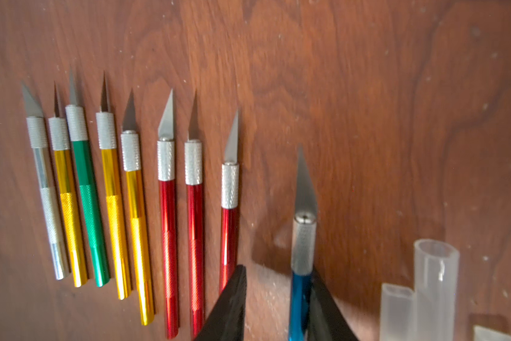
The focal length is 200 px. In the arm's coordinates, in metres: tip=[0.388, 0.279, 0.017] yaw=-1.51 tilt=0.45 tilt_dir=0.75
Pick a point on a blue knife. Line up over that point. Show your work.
Blue knife: at (302, 250)
Spot straight below the gripper: (281, 266)
Gap right in the picture ≈ 0.011 m
Gap up in the picture ≈ 0.012 m
Picture right, in the arm's axes = (cos(yaw), sin(yaw)) = (cos(-1.51), sin(-1.51)) = (0.061, -0.998)
Picture up, in the arm's axes = (-sin(yaw), cos(yaw)) = (0.998, 0.061)
Move = gap right × picture right + gap up × picture up = 0.011 × (0.061, -0.998) + 0.012 × (0.998, 0.061) = (0.013, -0.010) m
New position = tip + move = (0.388, 0.279) + (0.013, -0.010) = (0.401, 0.269) m
Length of the move = √(0.013² + (-0.010)²) = 0.016 m
Already lined up (within 0.02 m)? 0.016 < 0.02, so yes
